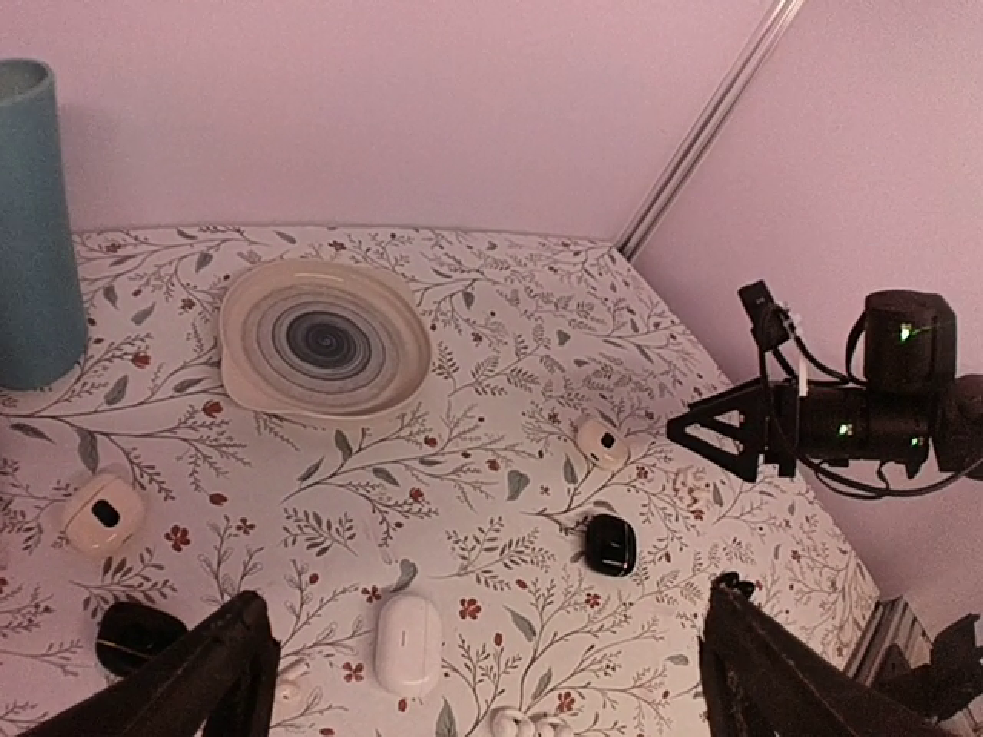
How far must I translate sideways so my jaws align with the white earbud @ 510,717? Reply in plain English. The TCP must translate sideways to align with the white earbud @ 510,717, by 1.4 cm right.
In the gripper's own coordinates, how far up or down is the white earbud @ 510,717 from its approach axis? Reply in plain English. The gripper-frame vertical offset from the gripper line to the white earbud @ 510,717 comes out to 23.6 cm down.
Along the approach direction, how far is the white earbud @ 510,717 past the fingertips? Reply in plain English. The fingertips would come level with the white earbud @ 510,717 after a forward move of 9.3 cm.
